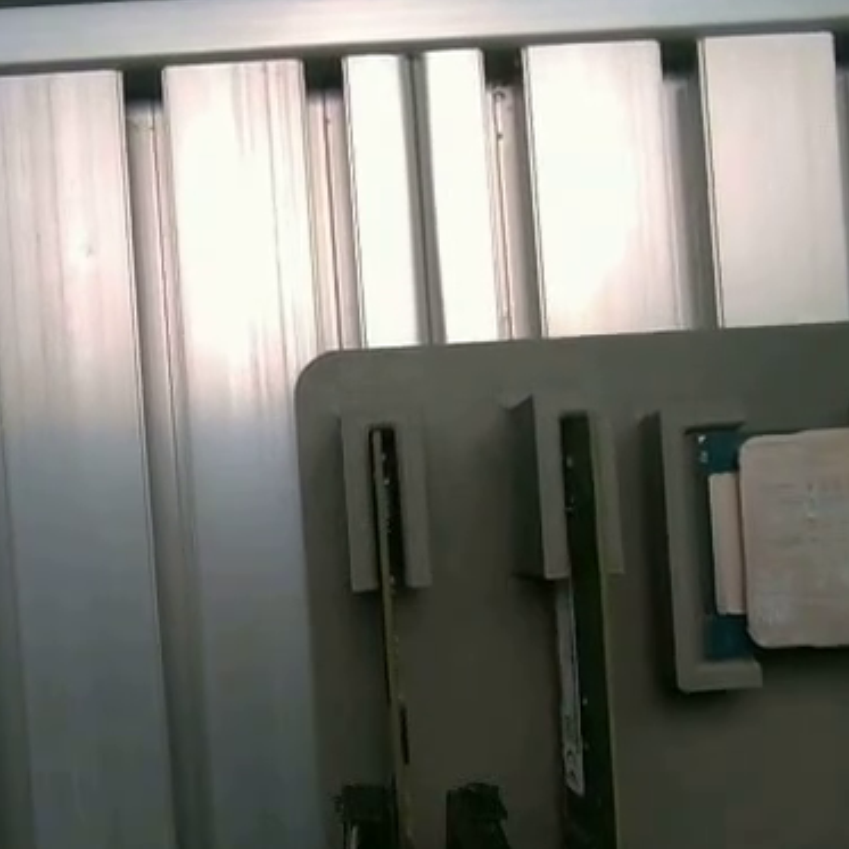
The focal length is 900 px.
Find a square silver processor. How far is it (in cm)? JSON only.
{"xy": [841, 529], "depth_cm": 17.7}
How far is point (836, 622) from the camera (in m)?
0.178
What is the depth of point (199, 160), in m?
0.196
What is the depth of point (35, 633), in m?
0.195
